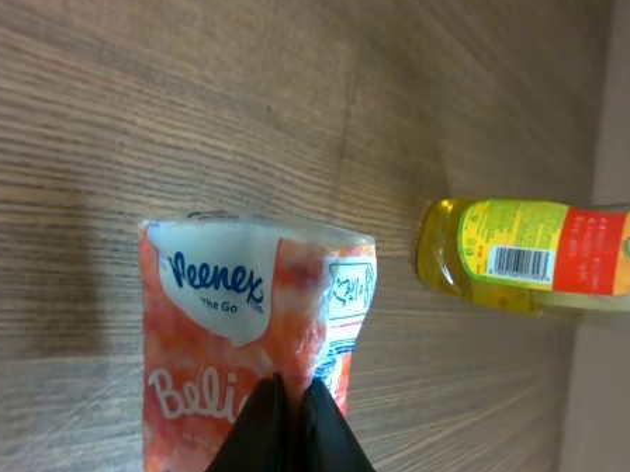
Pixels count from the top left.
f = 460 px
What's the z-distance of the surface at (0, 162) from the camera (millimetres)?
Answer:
Approximately 117 millimeters
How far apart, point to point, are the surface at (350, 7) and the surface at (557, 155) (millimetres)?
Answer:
Approximately 334 millimeters
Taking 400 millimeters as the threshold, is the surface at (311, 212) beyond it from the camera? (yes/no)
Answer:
No
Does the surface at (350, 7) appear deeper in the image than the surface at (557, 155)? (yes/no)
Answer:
No
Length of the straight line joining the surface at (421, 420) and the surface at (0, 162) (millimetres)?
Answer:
Approximately 279 millimeters
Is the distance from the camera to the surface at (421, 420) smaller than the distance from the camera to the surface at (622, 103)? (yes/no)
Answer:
Yes
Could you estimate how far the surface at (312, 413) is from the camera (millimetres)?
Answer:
Approximately 76 millimeters
